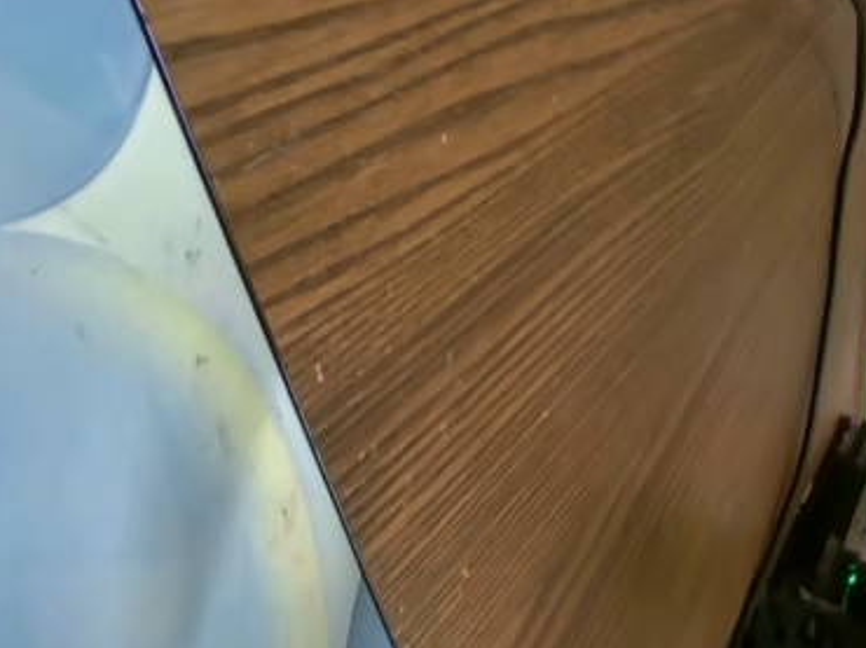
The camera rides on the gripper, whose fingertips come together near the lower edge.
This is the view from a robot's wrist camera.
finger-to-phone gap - 2 inches
